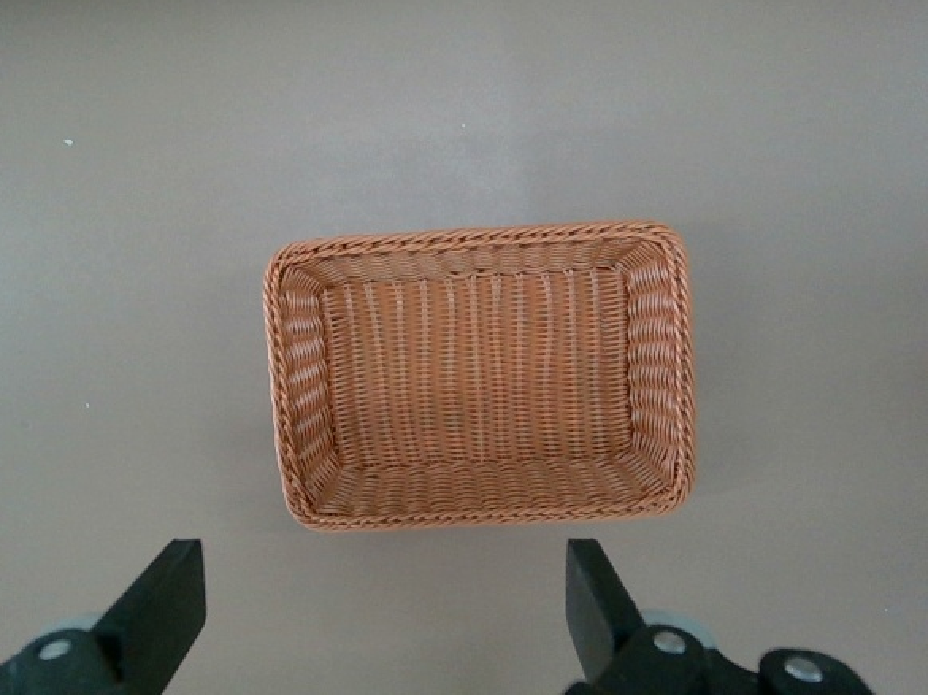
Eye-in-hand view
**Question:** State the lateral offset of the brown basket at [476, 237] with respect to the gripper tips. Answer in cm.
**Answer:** right by 5.0

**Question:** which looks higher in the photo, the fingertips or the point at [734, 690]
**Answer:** the fingertips

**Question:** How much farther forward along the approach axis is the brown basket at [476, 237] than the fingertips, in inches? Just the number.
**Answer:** 13.0

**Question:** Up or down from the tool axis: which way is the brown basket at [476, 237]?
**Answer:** up

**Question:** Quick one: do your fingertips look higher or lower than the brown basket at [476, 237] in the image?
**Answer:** lower

